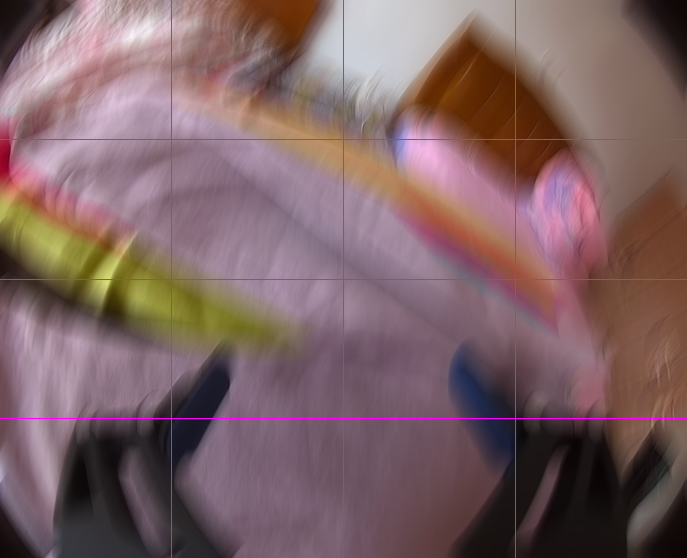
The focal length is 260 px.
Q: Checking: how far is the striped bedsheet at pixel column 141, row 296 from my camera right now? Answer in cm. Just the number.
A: 12.3
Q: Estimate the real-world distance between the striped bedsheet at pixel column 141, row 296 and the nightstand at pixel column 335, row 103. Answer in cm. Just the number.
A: 103.8
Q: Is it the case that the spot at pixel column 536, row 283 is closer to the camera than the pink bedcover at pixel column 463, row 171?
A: Yes.
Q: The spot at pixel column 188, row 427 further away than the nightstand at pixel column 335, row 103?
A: No.
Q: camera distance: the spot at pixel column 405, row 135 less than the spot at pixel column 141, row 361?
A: No.
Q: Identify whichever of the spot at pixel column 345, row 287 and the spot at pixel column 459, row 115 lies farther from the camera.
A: spot at pixel column 459, row 115
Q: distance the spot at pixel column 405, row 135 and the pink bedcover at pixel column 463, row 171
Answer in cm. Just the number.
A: 32.9
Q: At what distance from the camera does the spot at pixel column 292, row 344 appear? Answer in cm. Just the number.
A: 15.3
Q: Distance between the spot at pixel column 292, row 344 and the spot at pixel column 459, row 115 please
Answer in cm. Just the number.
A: 137.0
